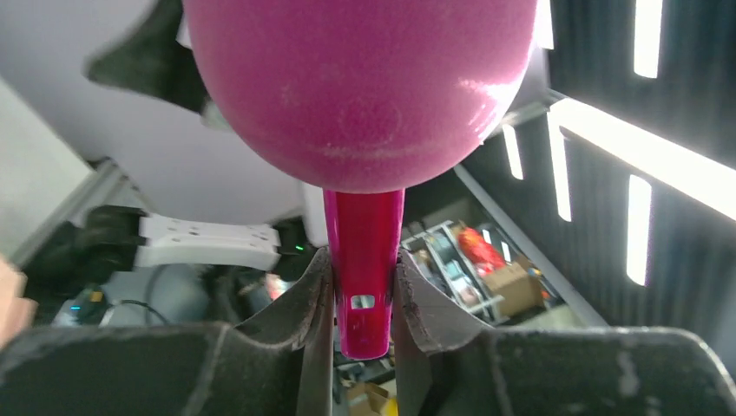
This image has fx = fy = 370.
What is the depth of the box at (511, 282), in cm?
433.0
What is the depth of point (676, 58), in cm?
183.2
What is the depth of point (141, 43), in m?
0.273
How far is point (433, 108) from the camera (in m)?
0.072
